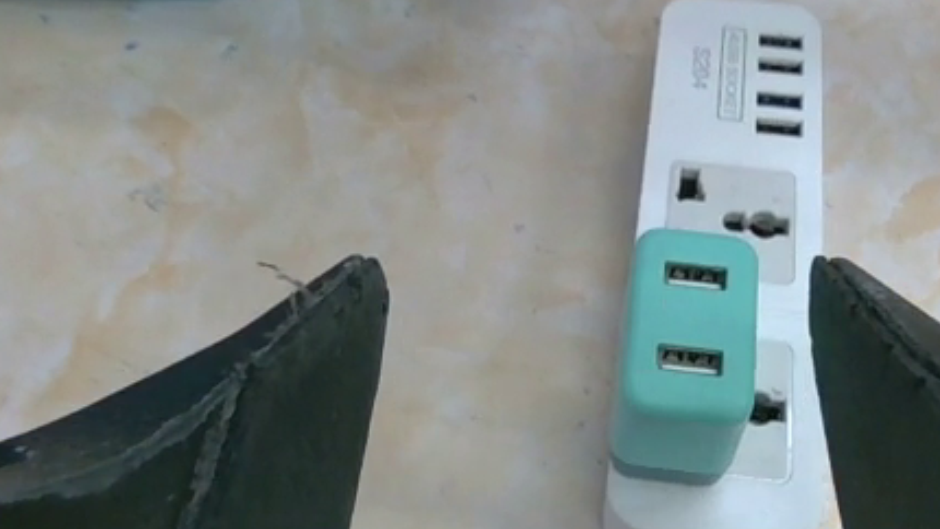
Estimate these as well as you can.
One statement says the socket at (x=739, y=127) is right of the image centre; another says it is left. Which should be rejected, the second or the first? The second.
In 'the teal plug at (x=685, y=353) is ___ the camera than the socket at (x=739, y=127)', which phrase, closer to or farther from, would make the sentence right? Closer to.
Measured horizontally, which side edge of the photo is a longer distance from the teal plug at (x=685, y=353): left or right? Left.
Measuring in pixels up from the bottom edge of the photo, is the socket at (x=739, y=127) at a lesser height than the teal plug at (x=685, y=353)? No.
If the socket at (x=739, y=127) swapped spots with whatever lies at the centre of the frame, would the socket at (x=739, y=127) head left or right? Left.
